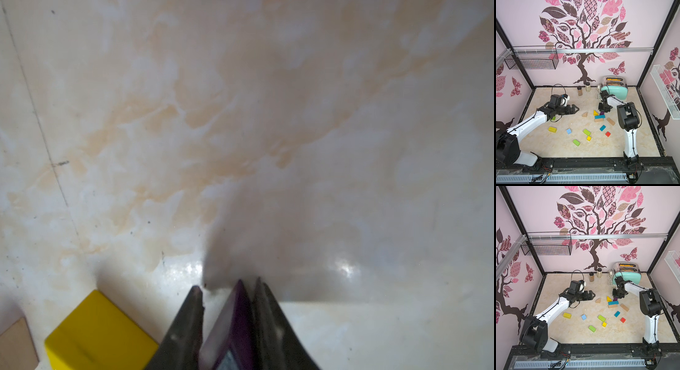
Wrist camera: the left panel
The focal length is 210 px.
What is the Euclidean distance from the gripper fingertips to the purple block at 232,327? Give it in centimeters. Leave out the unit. 1.6
